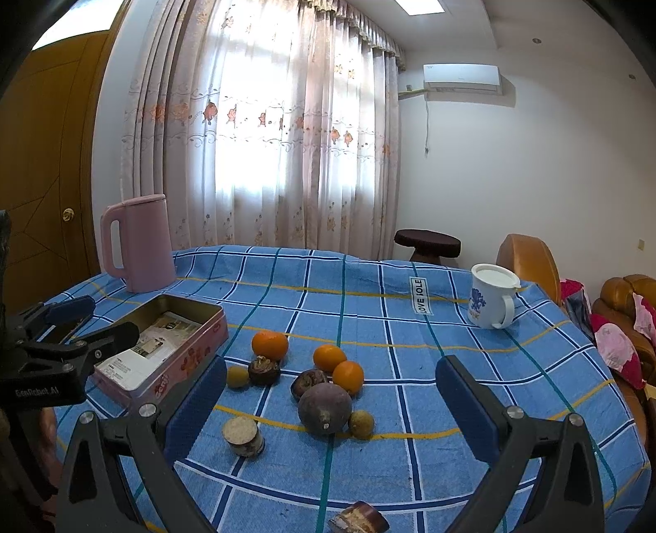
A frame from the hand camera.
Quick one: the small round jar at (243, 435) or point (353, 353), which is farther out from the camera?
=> point (353, 353)
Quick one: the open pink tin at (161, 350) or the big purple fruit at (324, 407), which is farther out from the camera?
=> open pink tin
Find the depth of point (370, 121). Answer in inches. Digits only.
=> 77.2
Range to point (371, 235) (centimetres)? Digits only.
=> 230.3
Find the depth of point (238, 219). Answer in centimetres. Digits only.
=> 135.3
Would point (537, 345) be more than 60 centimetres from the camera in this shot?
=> no
